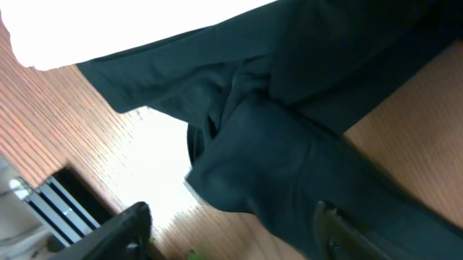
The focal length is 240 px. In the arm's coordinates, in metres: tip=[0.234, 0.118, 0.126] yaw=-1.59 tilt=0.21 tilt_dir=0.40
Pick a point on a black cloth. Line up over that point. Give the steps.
Black cloth: at (273, 76)
Going straight down, the gripper lands at: (244, 133)
Gap right in the image ≈ 0.023 m
Gap up in the image ≈ 0.049 m
Image right, in the arm's axes = (cos(yaw), sin(yaw)) = (cos(-1.59), sin(-1.59)) = (-0.019, -1.000)
Image up, in the arm's axes = (-sin(yaw), cos(yaw)) = (1.000, -0.019)
Move = gap right × image right + gap up × image up = 0.023 × (-0.019, -1.000) + 0.049 × (1.000, -0.019) = (0.049, -0.024) m
Goal = tip + move = (0.234, 0.118) + (0.049, -0.024) = (0.283, 0.094) m
Distance to move = √(0.049² + (-0.024)²) = 0.055 m
Lined up already (within 0.02 m)? 0.055 ≥ 0.02, so no
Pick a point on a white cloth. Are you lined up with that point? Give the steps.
White cloth: at (66, 32)
Going straight down, the gripper lands at: (244, 133)
Gap right in the image ≈ -0.165 m
Gap up in the image ≈ 0.088 m
Image right, in the arm's axes = (cos(yaw), sin(yaw)) = (cos(-1.59), sin(-1.59)) = (-0.019, -1.000)
Image up, in the arm's axes = (-sin(yaw), cos(yaw)) = (1.000, -0.019)
Move = gap right × image right + gap up × image up = -0.165 × (-0.019, -1.000) + 0.088 × (1.000, -0.019) = (0.091, 0.163) m
Goal = tip + move = (0.234, 0.118) + (0.091, 0.163) = (0.325, 0.281) m
Distance to move = √(0.091² + 0.163²) = 0.187 m
Lined up (within 0.02 m)? 0.187 ≥ 0.02, so no
